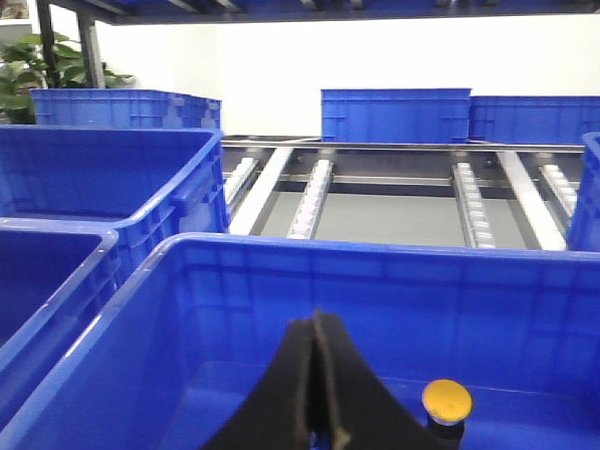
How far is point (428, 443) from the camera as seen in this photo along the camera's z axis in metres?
0.067

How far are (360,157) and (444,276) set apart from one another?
27.51 inches

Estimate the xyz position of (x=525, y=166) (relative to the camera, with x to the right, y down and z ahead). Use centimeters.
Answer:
(48.2, -12.6, 106.1)

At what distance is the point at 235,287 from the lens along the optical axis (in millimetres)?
502

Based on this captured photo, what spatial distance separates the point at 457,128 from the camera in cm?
144.6

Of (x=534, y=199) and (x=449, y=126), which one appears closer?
(x=534, y=199)

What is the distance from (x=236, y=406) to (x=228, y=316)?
0.291ft

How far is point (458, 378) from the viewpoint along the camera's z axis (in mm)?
508

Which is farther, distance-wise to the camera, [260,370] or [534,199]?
[534,199]

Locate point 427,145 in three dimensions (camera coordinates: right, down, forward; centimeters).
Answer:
(28.7, -18.0, 111.0)

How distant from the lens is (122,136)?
0.810m

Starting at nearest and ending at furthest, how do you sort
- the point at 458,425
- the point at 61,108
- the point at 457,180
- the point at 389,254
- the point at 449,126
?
the point at 458,425
the point at 389,254
the point at 457,180
the point at 449,126
the point at 61,108

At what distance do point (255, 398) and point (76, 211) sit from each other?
35.71 inches

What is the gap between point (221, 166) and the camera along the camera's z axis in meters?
0.771

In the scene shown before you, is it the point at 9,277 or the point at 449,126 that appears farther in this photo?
the point at 449,126

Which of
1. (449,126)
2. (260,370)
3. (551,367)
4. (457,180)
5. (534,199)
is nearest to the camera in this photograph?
(551,367)

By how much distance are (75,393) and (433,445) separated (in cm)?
33.1

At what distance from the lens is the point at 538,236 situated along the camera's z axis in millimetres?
734

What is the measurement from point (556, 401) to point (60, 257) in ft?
1.705

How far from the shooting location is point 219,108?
209.6 cm

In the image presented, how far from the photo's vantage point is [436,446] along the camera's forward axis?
0.066 m

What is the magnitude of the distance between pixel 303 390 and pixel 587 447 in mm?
475

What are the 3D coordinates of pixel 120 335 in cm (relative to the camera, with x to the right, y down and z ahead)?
(-14.1, 8.7, 39.2)
